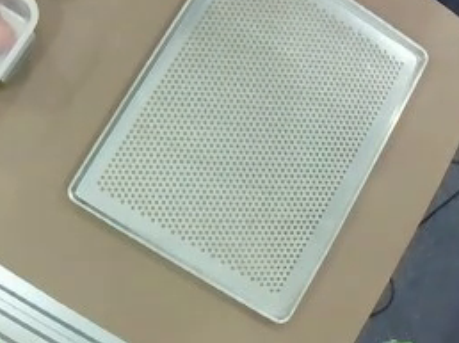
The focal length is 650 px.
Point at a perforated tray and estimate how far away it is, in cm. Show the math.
Position in the image: (237, 151)
Opposite edges: (150, 61), (358, 188)
Size in pixels = √((358 − 150)² + (188 − 61)²) = 244 px
True size ≈ 30.1 cm
Depth = focal length × true size ÷ size in pixels = 650 × 30.1 ÷ 244 = 80.2 cm
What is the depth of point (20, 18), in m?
0.750
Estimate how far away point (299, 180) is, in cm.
78.5
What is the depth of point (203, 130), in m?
0.774
